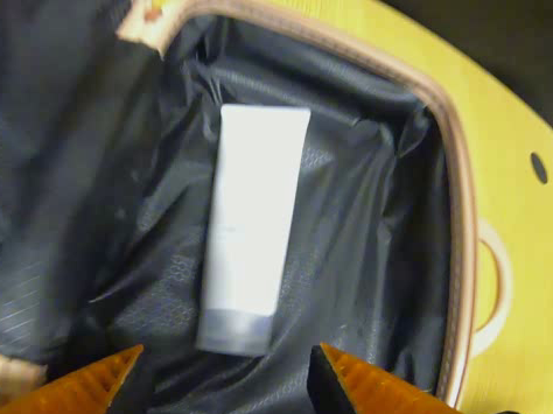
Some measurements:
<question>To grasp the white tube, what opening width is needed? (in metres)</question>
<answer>0.048 m</answer>
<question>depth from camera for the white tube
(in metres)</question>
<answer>0.212 m</answer>
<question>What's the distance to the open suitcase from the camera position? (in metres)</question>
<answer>0.215 m</answer>
